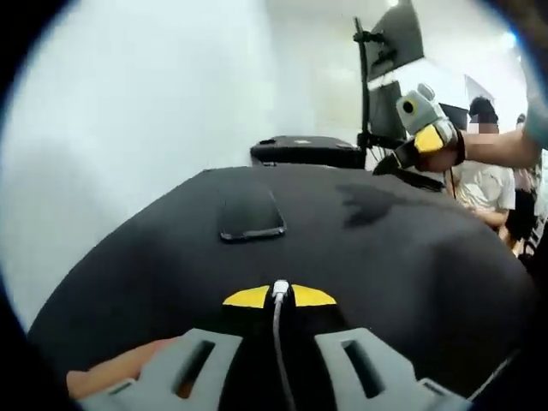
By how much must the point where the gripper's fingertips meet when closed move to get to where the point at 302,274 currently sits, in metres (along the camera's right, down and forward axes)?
(0.024, 0.008, 0.022)

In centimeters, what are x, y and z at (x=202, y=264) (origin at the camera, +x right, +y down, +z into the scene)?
(-7.2, 5.5, 15.7)

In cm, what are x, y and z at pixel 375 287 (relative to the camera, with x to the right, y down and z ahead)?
(8.2, 6.7, 12.4)

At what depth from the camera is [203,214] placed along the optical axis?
0.247 m

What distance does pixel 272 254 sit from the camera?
6.77 inches

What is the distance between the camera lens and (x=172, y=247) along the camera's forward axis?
0.579ft

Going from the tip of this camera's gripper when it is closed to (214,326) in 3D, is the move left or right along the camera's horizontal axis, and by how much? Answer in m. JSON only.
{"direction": "left", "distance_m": 0.023}

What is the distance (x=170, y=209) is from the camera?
0.876ft

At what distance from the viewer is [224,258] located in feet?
0.547

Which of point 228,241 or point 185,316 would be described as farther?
point 228,241

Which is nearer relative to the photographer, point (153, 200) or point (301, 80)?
point (153, 200)

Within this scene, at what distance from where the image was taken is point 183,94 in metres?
0.357

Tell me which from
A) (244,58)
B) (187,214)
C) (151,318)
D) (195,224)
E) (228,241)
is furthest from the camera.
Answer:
(244,58)

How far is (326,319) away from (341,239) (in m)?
0.134

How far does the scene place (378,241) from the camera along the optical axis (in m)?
0.182

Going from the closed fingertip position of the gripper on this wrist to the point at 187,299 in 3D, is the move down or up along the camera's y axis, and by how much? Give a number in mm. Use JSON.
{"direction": "down", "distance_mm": 23}

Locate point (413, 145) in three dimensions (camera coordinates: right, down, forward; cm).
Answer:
(21.9, -9.7, 21.9)

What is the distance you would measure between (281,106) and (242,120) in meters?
1.121

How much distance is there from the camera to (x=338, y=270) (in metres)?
0.148

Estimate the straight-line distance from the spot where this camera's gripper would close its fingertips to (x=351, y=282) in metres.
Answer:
0.067

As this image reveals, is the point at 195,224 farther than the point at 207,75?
No

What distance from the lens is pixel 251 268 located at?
0.506 feet

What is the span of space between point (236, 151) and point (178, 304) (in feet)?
2.467

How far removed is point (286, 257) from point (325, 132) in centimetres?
199.9

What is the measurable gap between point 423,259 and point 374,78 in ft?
2.881

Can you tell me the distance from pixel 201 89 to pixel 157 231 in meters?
0.451

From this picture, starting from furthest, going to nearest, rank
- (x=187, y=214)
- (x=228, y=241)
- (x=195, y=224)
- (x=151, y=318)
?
(x=187, y=214), (x=195, y=224), (x=228, y=241), (x=151, y=318)
